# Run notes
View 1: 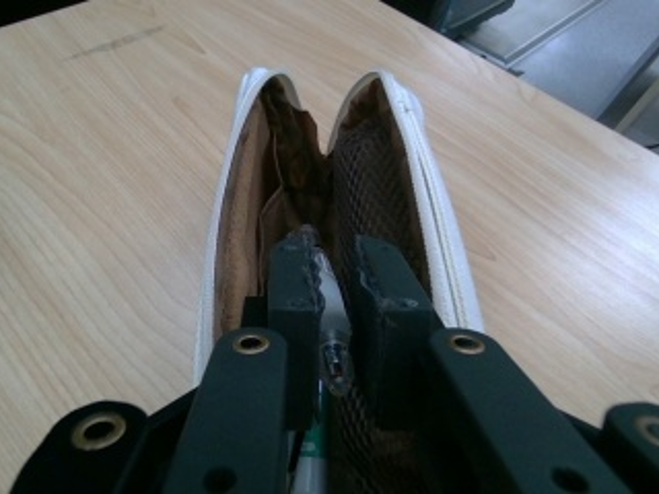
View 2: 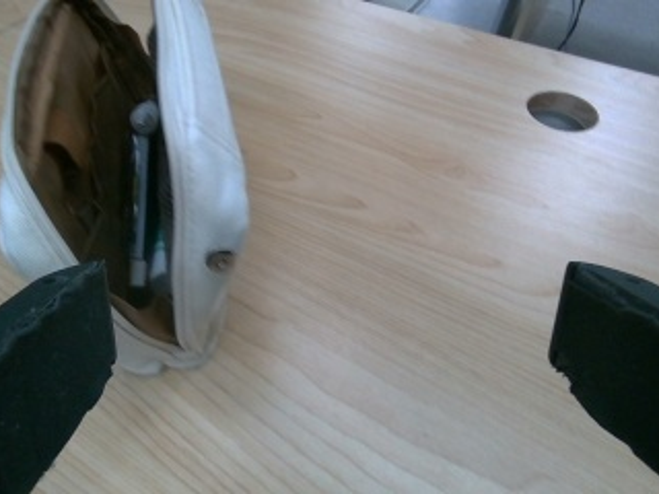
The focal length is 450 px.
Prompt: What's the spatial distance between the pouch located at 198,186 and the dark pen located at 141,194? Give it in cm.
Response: 8.9 centimetres

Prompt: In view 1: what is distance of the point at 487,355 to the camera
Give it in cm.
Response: 7.1 centimetres

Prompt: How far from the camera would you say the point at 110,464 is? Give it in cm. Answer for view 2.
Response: 18.3 centimetres

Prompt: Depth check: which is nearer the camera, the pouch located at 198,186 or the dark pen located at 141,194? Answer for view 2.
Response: the pouch

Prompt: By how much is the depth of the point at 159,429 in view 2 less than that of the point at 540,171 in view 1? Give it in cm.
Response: 13.8 centimetres

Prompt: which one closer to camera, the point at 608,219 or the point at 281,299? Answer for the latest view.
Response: the point at 281,299

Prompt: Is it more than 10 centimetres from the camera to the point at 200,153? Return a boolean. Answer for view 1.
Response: true

